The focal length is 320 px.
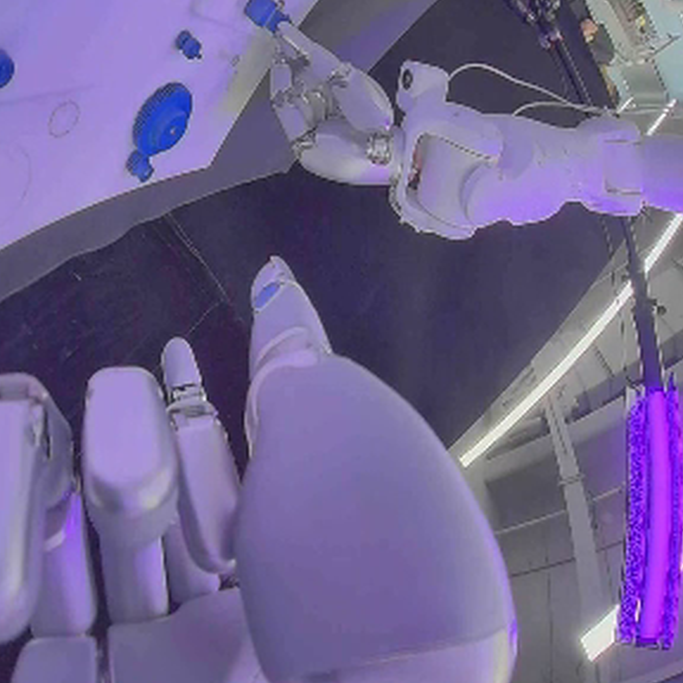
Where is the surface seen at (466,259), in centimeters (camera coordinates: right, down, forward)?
(44.5, -23.6, 110.4)

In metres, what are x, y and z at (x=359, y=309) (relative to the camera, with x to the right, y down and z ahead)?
(0.062, -0.088, 1.102)

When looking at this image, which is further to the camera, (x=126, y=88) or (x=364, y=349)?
(x=364, y=349)

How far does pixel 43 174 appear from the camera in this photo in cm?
14.9

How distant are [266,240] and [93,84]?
2.814ft

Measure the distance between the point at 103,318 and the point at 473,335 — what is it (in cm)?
120.6

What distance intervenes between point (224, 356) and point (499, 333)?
1.014 metres

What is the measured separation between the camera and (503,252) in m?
1.114

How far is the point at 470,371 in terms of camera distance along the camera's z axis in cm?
121.3

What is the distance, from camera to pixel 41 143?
0.131 meters

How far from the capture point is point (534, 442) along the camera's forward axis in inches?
109.64

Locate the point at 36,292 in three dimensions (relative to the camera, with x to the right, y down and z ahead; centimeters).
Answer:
(-67.7, -11.8, 50.3)

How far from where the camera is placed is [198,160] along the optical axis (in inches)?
14.27

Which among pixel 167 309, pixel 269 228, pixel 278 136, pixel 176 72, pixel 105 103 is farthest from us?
pixel 269 228

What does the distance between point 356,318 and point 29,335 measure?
37.90 inches

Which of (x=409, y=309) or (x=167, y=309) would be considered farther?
(x=409, y=309)

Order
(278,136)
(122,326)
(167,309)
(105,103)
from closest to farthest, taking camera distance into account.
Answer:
(105,103) → (278,136) → (122,326) → (167,309)

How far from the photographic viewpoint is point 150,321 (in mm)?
757

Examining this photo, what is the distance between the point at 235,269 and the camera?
986 mm

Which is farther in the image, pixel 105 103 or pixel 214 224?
pixel 214 224

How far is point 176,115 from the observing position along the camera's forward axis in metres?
0.226

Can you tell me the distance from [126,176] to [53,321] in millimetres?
529

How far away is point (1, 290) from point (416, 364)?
1162mm
